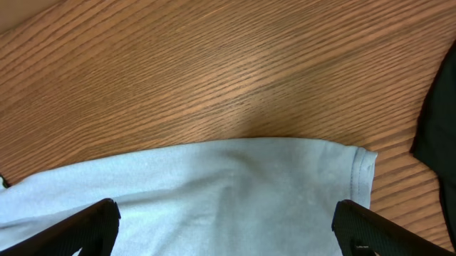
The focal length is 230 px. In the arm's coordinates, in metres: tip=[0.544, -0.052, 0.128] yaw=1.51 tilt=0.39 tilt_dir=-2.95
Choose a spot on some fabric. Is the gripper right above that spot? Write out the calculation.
Fabric: pixel (231, 196)
Where the gripper would land: (240, 156)
Offset right in the picture ≈ -0.008 m
Offset up in the picture ≈ -0.040 m
Picture right, in the arm's axes = (cos(yaw), sin(yaw)) = (cos(1.51), sin(1.51)) = (0.061, 0.998)
Picture up, in the arm's axes = (-sin(yaw), cos(yaw)) = (-0.998, 0.061)
Move = offset right · picture right + offset up · picture up = -0.008 · (0.061, 0.998) + (-0.040) · (-0.998, 0.061) = (0.039, -0.010) m
Target = tip + move = (0.544, -0.052) + (0.039, -0.010) = (0.583, -0.062) m
Length of the move = √(0.039² + (-0.010)²) = 0.040 m
Lined up (within 0.02 m)? 0.040 ≥ 0.02, so no
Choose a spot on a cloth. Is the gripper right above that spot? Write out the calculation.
Cloth: pixel (434, 143)
Where the gripper would land: (240, 156)
Offset right in the picture ≈ 0.164 m
Offset up in the picture ≈ 0.017 m
Picture right, in the arm's axes = (cos(yaw), sin(yaw)) = (cos(1.51), sin(1.51)) = (0.061, 0.998)
Picture up, in the arm's axes = (-sin(yaw), cos(yaw)) = (-0.998, 0.061)
Move = offset right · picture right + offset up · picture up = 0.164 · (0.061, 0.998) + 0.017 · (-0.998, 0.061) = (-0.007, 0.165) m
Target = tip + move = (0.544, -0.052) + (-0.007, 0.165) = (0.537, 0.113) m
Length of the move = √((-0.007)² + 0.165²) = 0.165 m
Lined up (within 0.02 m)? 0.165 ≥ 0.02, so no
